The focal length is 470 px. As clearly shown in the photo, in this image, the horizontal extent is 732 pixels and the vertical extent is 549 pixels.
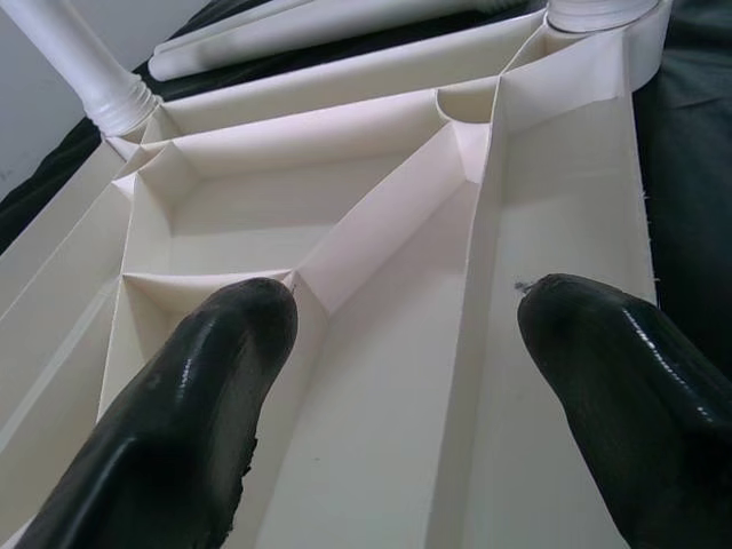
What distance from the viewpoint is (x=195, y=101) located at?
300 millimetres

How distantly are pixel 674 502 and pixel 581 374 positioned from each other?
0.072 ft

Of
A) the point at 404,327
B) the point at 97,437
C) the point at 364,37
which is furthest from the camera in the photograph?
the point at 364,37

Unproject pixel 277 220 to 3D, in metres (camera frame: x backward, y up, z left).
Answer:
(-0.231, 0.027, 0.045)

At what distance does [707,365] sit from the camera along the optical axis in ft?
0.205

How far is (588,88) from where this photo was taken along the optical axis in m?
0.195

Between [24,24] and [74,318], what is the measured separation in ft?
0.570

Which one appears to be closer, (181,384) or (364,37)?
(181,384)

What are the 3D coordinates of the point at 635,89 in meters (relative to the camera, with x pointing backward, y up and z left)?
(-0.214, 0.086, -0.124)

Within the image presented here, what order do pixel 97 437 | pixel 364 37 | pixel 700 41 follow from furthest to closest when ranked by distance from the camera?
pixel 364 37, pixel 700 41, pixel 97 437

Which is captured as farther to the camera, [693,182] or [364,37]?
[364,37]

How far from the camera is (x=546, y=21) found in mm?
208

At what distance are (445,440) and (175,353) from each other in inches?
2.93

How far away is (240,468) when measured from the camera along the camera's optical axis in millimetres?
72

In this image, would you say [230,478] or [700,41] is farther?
[700,41]

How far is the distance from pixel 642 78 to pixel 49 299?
0.308 m

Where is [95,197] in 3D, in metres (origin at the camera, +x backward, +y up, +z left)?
(-0.281, 0.047, 0.166)

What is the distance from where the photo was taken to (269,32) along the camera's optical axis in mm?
377

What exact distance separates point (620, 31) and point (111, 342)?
0.245 metres

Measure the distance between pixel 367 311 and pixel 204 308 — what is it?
0.097 m

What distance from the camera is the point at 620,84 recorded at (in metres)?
0.192

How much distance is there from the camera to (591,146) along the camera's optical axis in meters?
0.183

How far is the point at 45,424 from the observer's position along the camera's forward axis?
197 mm
